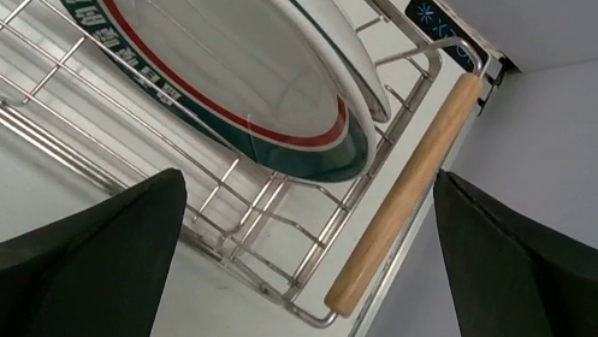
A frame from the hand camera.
Input: To slide the plate at [175, 6] to the nearest side edge of the photo, which way should it move, right or left?
Output: left
Input: If the goal is to get the dish rack at [19, 60] nearer the photo's vertical midline, should I tap its right or left side?
Output: left
